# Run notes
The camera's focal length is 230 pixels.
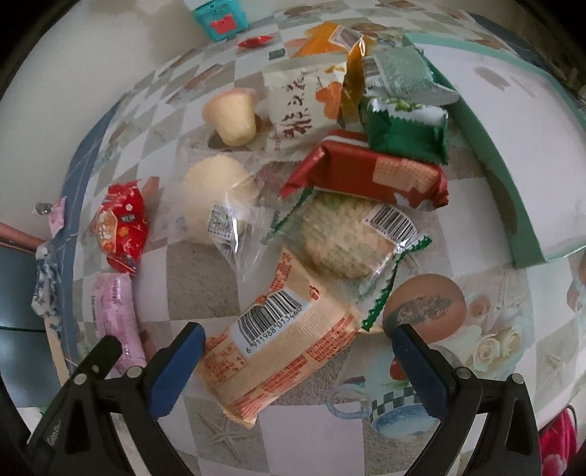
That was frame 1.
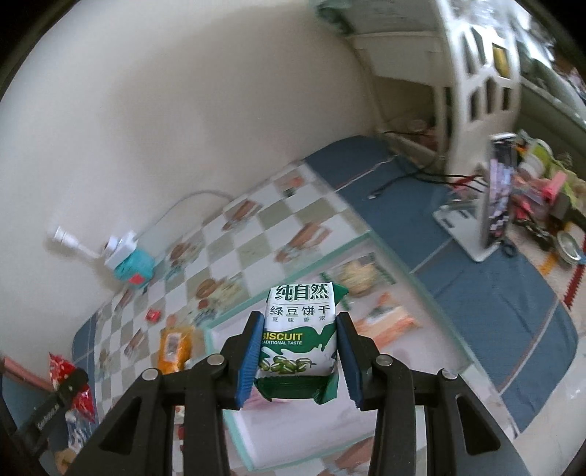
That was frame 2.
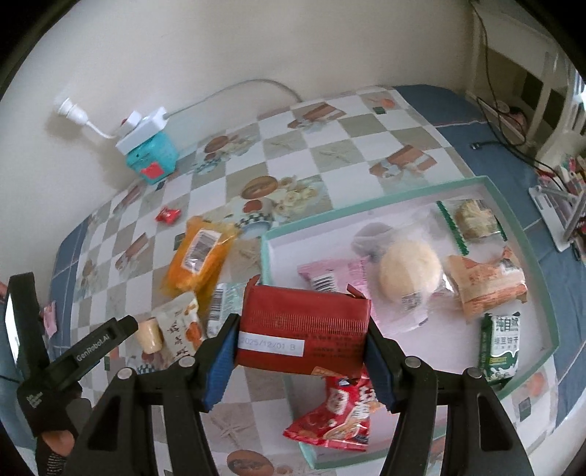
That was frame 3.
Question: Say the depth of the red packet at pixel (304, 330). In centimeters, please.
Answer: 9.8

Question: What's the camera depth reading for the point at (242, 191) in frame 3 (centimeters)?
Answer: 29.8

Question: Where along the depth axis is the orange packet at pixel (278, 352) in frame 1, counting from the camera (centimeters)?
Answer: 9.4

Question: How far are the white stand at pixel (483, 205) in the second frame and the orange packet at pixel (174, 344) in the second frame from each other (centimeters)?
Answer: 49.3

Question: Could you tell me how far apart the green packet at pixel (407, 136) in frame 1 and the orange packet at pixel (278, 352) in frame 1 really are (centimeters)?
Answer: 11.2

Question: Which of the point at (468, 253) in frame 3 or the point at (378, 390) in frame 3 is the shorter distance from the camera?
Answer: point at (378, 390) in frame 3

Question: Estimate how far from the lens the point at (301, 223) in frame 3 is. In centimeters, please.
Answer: 22.5

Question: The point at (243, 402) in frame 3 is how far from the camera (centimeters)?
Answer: 18.7

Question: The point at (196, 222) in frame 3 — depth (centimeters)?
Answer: 29.5

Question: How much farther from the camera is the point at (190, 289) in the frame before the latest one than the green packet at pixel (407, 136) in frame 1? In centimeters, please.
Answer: 33.6

